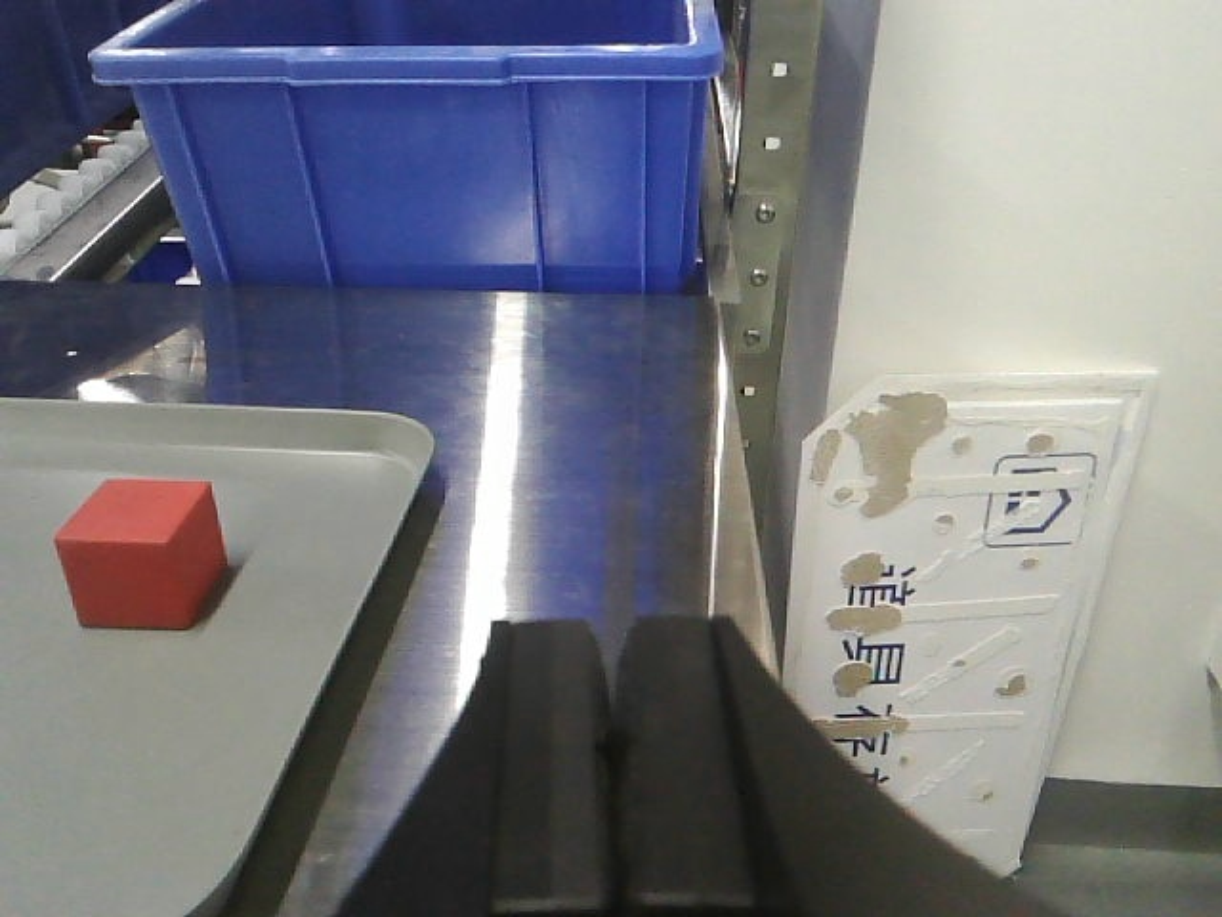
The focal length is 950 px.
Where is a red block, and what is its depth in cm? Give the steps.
Location: (140, 551)
Endpoints: (142, 478), (142, 627)
Apparent size = 627 − 478 = 149 px
True size ≈ 5.0 cm
Depth = focal length × true size ÷ apparent size = 950 × 5.0 ÷ 149 = 31.9 cm
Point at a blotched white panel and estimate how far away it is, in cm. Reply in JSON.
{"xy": [974, 595], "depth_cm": 92.5}
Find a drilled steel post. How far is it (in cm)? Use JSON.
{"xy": [764, 230], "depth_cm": 69.3}
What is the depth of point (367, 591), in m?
0.314
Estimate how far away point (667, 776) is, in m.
0.090
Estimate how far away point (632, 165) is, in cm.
55.9
